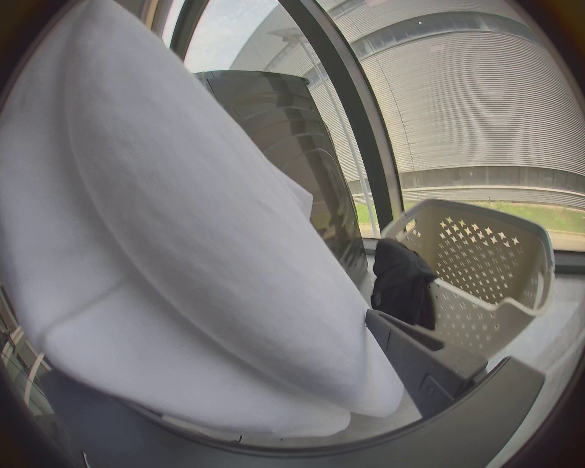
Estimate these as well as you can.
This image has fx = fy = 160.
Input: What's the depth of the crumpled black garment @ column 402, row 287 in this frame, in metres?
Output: roughly 0.274 m
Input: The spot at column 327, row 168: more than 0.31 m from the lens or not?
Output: yes
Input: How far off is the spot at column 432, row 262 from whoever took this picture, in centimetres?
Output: roughly 44.4 cm
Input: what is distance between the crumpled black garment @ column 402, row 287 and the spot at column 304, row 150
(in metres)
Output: roughly 0.415 m
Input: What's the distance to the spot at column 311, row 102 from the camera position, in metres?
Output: roughly 0.420 m
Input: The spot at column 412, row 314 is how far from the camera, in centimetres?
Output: roughly 26.1 cm
